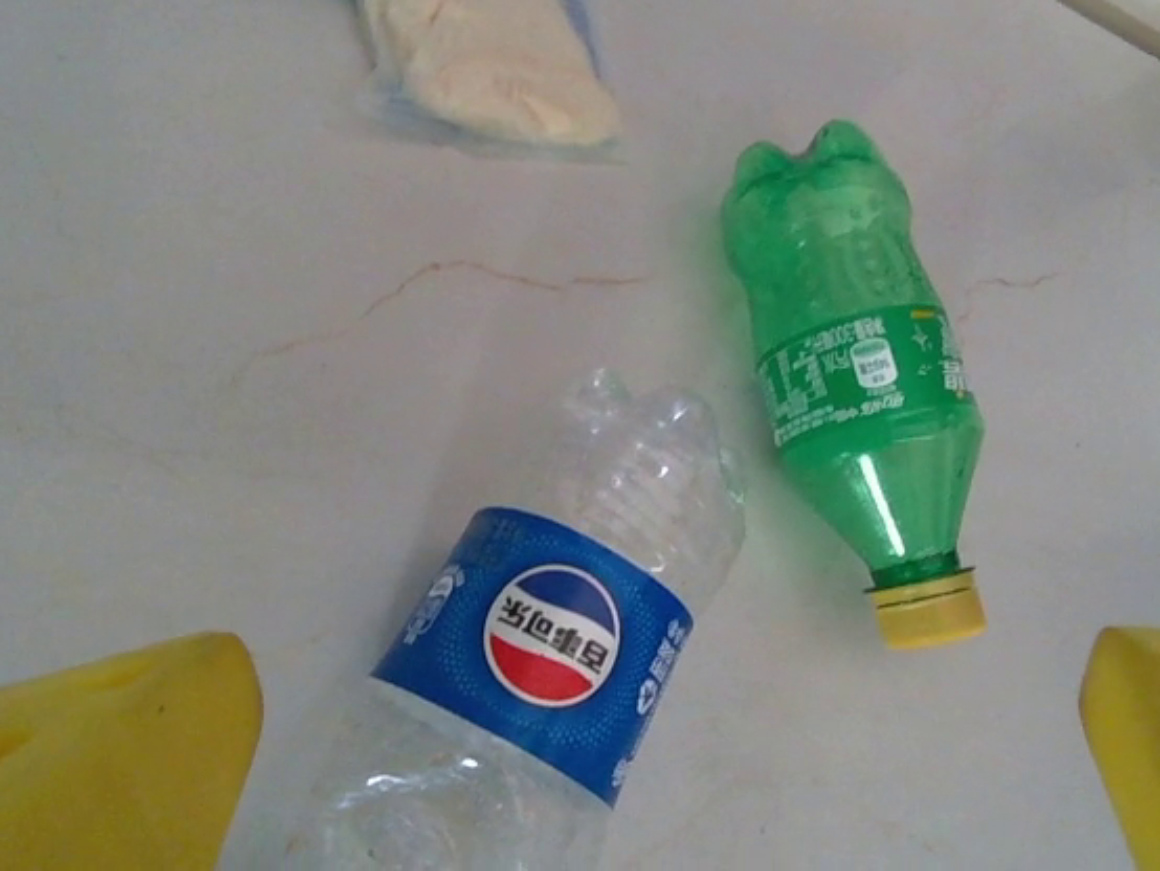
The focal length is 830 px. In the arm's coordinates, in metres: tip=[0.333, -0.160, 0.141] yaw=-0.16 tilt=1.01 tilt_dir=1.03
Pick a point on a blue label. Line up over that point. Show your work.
Blue label: pixel (543, 639)
Where the gripper would land: (473, 710)
Offset right in the picture ≈ 0.012 m
Offset up in the picture ≈ 0.013 m
Picture right, in the arm's axes = (cos(yaw), sin(yaw)) = (cos(-0.16), sin(-0.16)) = (0.987, -0.159)
Picture up, in the arm's axes = (-sin(yaw), cos(yaw)) = (0.159, 0.987)
Move = offset right · picture right + offset up · picture up = 0.012 · (0.987, -0.159) + 0.013 · (0.159, 0.987) = (0.014, 0.011) m
Target = tip + move = (0.333, -0.160) + (0.014, 0.011) = (0.347, -0.149) m
Length of the move = √(0.014² + 0.011²) = 0.018 m
Lined up before moving (within 0.02 m)? 0.018 < 0.02, so yes
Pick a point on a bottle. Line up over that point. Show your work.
Bottle: pixel (874, 415)
Where the gripper would land: (473, 710)
Offset right in the picture ≈ 0.107 m
Offset up in the picture ≈ 0.078 m
Picture right, in the arm's axes = (cos(yaw), sin(yaw)) = (cos(-0.16), sin(-0.16)) = (0.987, -0.159)
Picture up, in the arm's axes = (-sin(yaw), cos(yaw)) = (0.159, 0.987)
Move = offset right · picture right + offset up · picture up = 0.107 · (0.987, -0.159) + 0.078 · (0.159, 0.987) = (0.118, 0.060) m
Target = tip + move = (0.333, -0.160) + (0.118, 0.060) = (0.451, -0.100) m
Length of the move = √(0.118² + 0.060²) = 0.132 m
Lined up before moving (within 0.02 m)? 0.132 ≥ 0.02, so no
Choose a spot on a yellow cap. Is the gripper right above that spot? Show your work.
Yellow cap: pixel (939, 610)
Where the gripper would land: (473, 710)
Offset right in the picture ≈ 0.134 m
Offset up in the picture ≈ 0.029 m
Picture right, in the arm's axes = (cos(yaw), sin(yaw)) = (cos(-0.16), sin(-0.16)) = (0.987, -0.159)
Picture up, in the arm's axes = (-sin(yaw), cos(yaw)) = (0.159, 0.987)
Move = offset right · picture right + offset up · picture up = 0.134 · (0.987, -0.159) + 0.029 · (0.159, 0.987) = (0.137, 0.007) m
Target = tip + move = (0.333, -0.160) + (0.137, 0.007) = (0.470, -0.153) m
Length of the move = √(0.137² + 0.007²) = 0.137 m
Lined up (within 0.02 m)? 0.137 ≥ 0.02, so no
